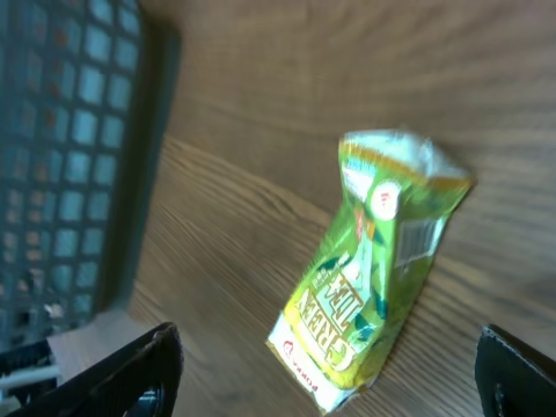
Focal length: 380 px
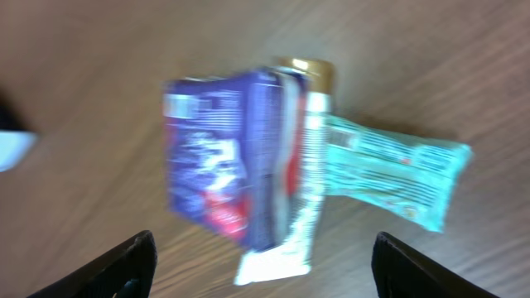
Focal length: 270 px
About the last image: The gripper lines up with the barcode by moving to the left.
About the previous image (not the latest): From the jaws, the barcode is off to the right as seen in the photo.
